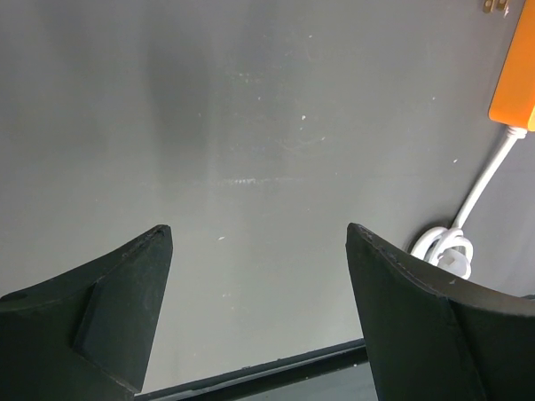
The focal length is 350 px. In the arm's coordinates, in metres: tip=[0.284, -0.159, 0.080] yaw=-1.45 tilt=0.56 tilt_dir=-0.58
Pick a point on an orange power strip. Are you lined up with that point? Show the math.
Orange power strip: pixel (512, 108)
Where the gripper would land: (216, 175)
Offset right in the image ≈ 0.215 m
Offset up in the image ≈ 0.024 m
Image right, in the arm's axes = (cos(yaw), sin(yaw)) = (cos(-1.45), sin(-1.45)) = (0.121, -0.993)
Image up, in the arm's axes = (-sin(yaw), cos(yaw)) = (0.993, 0.121)
Move = offset right * image right + offset up * image up = 0.215 * (0.121, -0.993) + 0.024 * (0.993, 0.121) = (0.050, -0.211) m
Goal = tip + move = (0.284, -0.159) + (0.050, -0.211) = (0.334, -0.370) m
Length of the move = sqrt(0.050^2 + (-0.211)^2) = 0.217 m
Lined up (within 0.02 m)? 0.217 >= 0.02, so no
